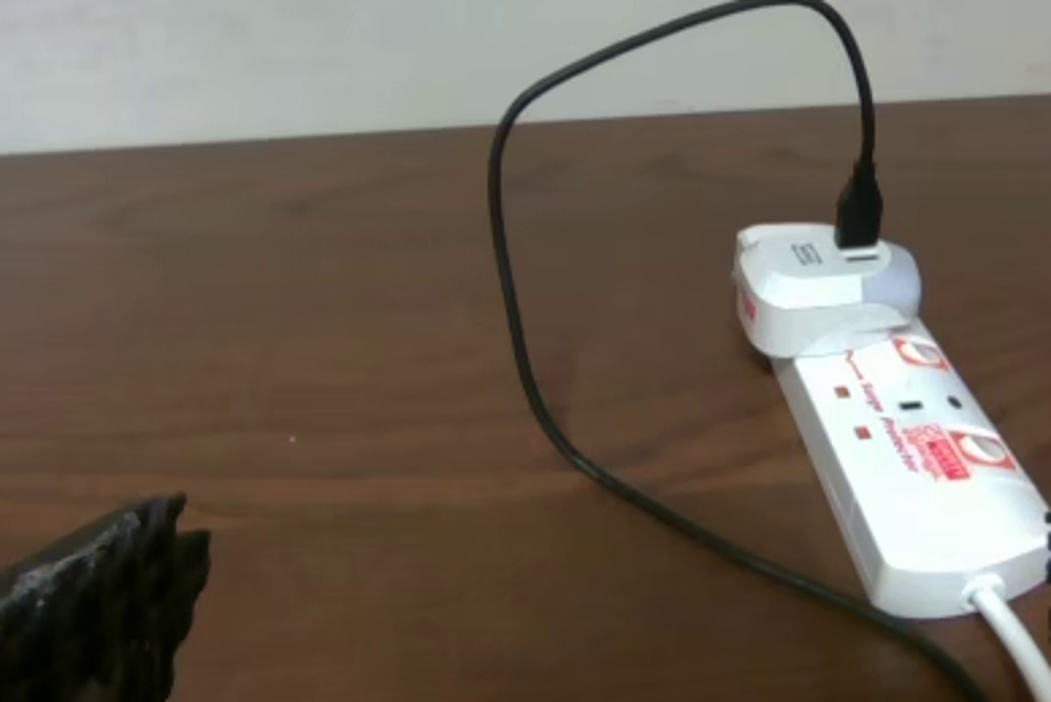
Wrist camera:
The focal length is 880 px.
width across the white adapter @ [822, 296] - 7.1 centimeters
